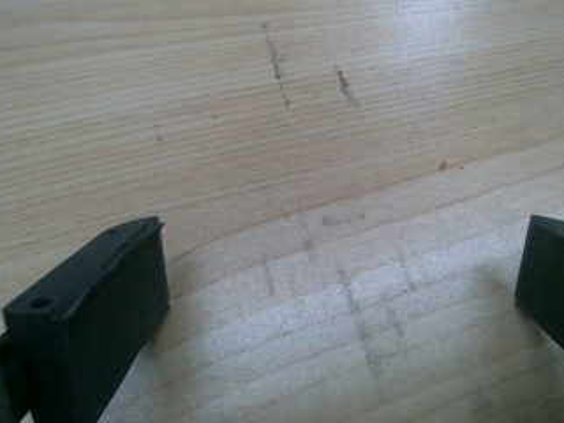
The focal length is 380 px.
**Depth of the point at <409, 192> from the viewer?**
4.4 in

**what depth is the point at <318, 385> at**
3.5 in

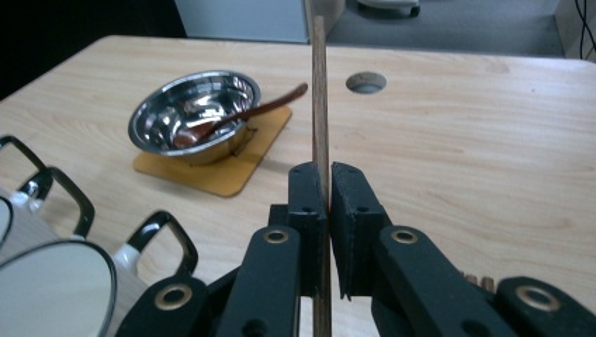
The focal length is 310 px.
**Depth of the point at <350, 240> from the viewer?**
3.0 in

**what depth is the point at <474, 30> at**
62.2 in

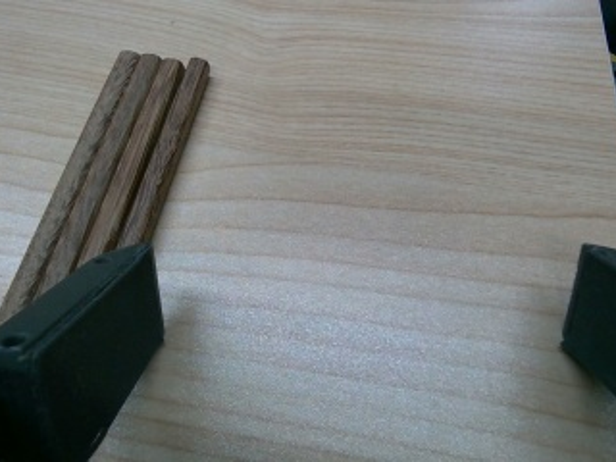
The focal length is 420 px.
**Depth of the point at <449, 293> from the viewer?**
3.9 in

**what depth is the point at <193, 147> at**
4.8 in

